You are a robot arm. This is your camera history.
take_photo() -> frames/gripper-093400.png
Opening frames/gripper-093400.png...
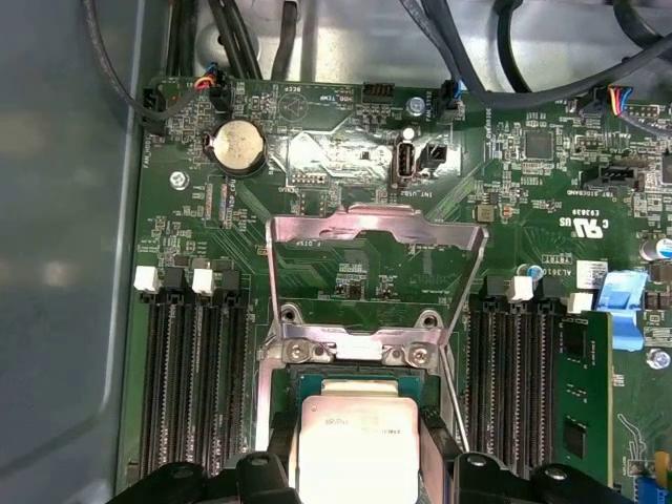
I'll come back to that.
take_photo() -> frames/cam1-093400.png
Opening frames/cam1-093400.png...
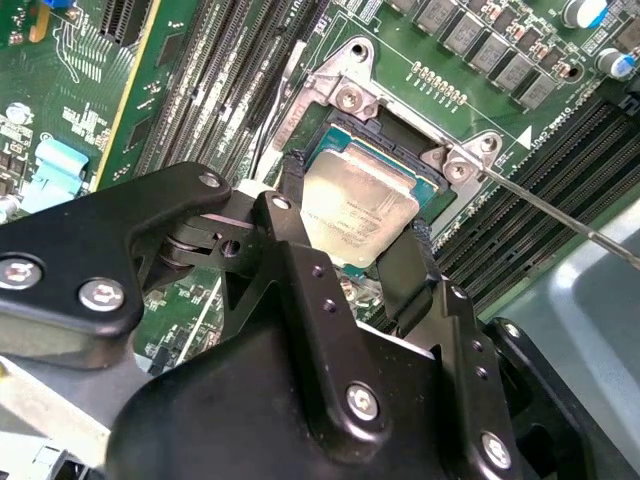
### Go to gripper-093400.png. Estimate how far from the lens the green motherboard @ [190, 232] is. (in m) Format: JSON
{"value_m": 0.165}

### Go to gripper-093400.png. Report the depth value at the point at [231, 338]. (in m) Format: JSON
{"value_m": 0.160}

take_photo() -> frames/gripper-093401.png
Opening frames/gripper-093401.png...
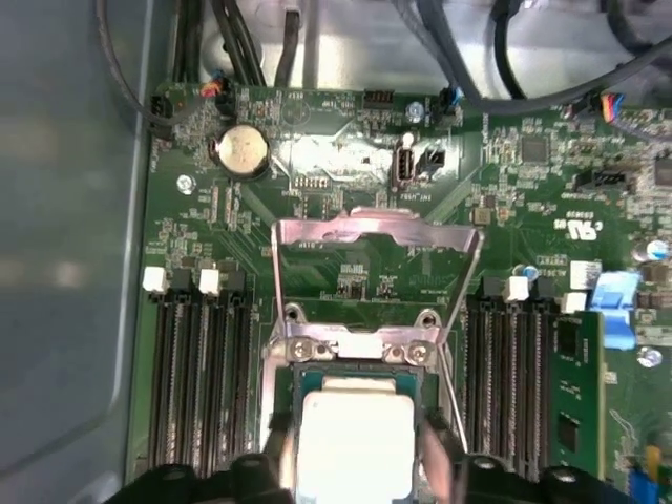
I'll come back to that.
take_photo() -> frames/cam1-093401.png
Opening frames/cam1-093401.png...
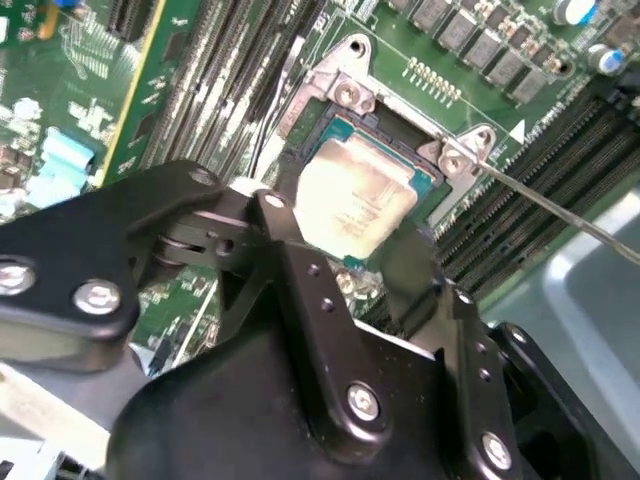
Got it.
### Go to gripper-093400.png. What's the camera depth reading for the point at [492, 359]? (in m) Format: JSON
{"value_m": 0.161}

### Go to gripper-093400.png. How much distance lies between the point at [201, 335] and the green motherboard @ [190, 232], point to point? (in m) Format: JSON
{"value_m": 0.041}

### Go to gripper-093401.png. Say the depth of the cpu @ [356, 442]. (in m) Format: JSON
{"value_m": 0.153}

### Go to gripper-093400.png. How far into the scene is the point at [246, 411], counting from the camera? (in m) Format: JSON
{"value_m": 0.159}

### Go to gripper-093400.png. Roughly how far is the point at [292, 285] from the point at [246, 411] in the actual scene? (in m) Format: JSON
{"value_m": 0.051}

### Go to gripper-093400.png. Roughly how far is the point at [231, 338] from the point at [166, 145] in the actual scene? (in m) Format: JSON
{"value_m": 0.082}

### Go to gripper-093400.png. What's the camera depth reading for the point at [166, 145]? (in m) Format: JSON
{"value_m": 0.168}

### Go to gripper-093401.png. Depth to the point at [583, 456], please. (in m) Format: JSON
{"value_m": 0.143}

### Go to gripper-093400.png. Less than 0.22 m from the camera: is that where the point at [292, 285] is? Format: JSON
{"value": true}

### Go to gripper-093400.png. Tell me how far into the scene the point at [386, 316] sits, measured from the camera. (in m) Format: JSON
{"value_m": 0.164}

